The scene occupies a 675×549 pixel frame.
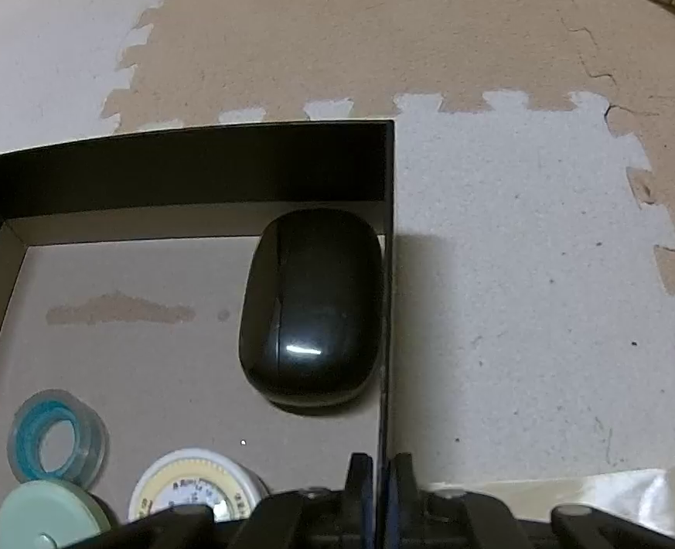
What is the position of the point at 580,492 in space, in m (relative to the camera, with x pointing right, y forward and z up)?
(0.087, 0.184, -0.078)

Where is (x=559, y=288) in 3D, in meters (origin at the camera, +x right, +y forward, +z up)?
(0.093, 0.230, -0.005)

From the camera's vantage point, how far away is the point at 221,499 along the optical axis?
18.0cm

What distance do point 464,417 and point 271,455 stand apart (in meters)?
0.07

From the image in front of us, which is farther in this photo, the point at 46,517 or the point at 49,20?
the point at 49,20

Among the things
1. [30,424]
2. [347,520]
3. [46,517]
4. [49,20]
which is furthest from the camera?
[49,20]

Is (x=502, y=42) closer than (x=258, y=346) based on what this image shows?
No

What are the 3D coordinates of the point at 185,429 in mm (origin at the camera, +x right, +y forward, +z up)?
(-60, 214, -59)

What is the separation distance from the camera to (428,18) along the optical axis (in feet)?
1.09

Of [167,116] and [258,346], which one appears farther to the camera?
[167,116]

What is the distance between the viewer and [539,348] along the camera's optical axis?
8.58 inches

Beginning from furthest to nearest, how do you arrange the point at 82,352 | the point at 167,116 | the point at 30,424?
the point at 167,116, the point at 82,352, the point at 30,424

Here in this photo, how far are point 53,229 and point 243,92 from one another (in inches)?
5.08

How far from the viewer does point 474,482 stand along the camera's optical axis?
0.19 m

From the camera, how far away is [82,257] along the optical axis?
0.864 feet

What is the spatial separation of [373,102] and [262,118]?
0.06 m

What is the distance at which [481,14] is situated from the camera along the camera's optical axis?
0.33m

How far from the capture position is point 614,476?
184 mm

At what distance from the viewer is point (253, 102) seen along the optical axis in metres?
0.31

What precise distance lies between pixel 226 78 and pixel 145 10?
0.13 metres

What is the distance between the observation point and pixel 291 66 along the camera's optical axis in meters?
0.32

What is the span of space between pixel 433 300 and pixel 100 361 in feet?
0.48

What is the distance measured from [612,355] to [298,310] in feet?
0.41
